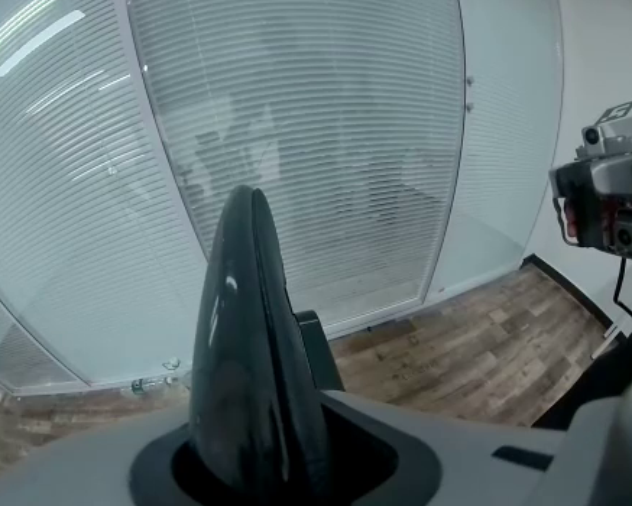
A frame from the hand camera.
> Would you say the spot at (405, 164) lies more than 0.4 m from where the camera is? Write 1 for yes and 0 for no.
1
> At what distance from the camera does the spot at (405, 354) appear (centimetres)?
About 107.9 cm
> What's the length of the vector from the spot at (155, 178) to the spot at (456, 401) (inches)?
About 59.7 in
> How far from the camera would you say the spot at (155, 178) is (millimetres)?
About 554 mm
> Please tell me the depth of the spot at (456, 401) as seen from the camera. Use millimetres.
About 828 mm
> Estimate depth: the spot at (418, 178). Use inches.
About 35.6 in
